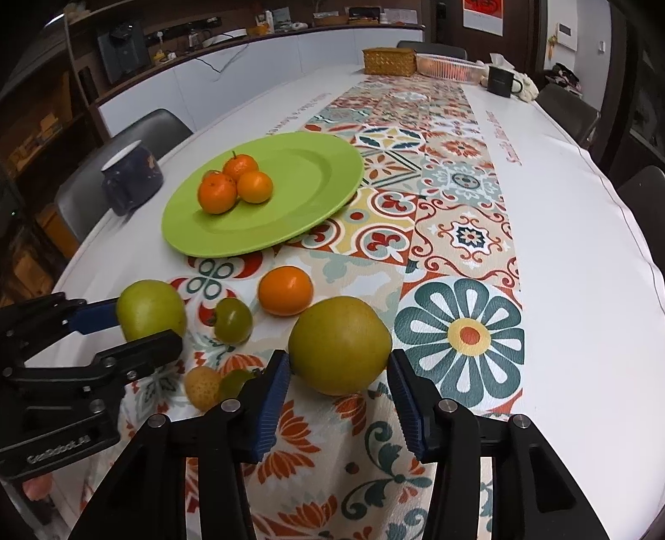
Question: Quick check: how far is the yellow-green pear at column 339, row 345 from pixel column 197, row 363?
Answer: 113 mm

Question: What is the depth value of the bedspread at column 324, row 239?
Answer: not in this picture

